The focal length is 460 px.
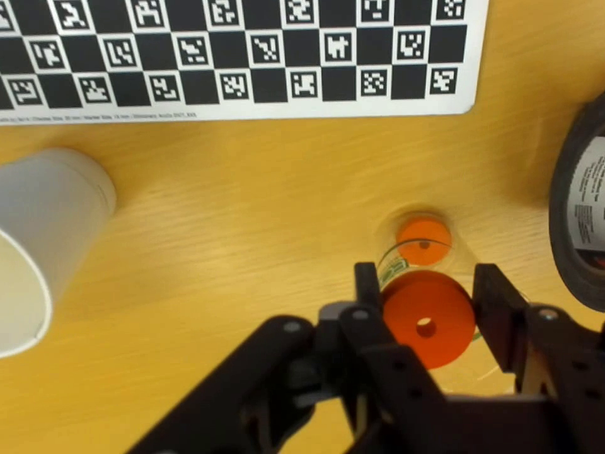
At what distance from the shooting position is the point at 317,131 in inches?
11.32

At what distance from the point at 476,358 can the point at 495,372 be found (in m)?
0.024

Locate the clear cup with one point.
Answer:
(394, 266)

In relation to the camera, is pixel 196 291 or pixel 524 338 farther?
pixel 196 291

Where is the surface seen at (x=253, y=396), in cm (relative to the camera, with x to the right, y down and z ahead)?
(-1.0, 3.4, 9.5)

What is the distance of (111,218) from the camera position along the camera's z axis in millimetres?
327

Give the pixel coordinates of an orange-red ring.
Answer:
(428, 321)

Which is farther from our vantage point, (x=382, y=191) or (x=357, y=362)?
(x=382, y=191)

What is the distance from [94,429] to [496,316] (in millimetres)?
418

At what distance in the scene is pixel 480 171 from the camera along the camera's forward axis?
29.3cm

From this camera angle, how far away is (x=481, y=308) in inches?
6.12

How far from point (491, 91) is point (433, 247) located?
0.332 feet

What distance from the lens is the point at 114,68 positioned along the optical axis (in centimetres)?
27.0

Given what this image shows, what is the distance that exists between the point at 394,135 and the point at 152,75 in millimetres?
145

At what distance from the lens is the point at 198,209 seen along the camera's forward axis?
1.050ft

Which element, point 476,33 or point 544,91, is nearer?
point 476,33

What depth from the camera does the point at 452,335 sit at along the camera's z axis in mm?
161

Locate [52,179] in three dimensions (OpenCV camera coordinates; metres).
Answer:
(-0.134, -0.026, 0.263)

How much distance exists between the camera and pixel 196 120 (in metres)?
0.283
